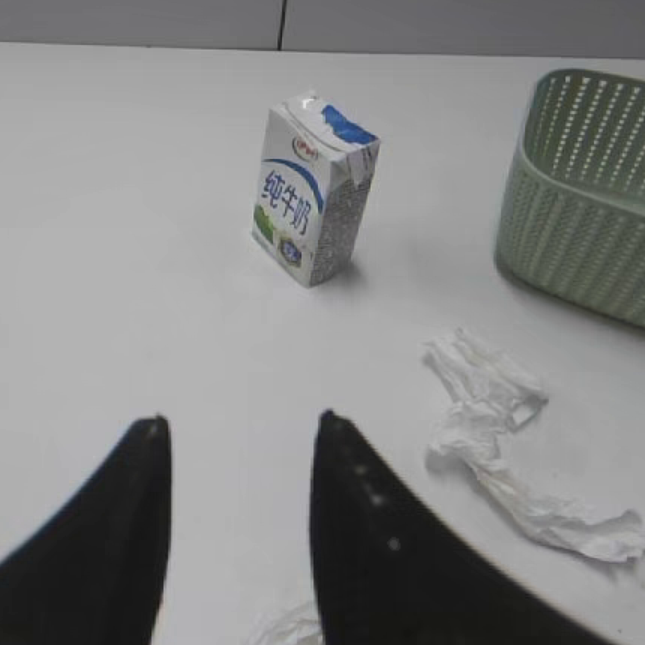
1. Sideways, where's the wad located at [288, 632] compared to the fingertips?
right: 24 mm
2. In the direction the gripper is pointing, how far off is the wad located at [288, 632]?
around 161 mm
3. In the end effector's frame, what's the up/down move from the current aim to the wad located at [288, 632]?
down: 199 mm
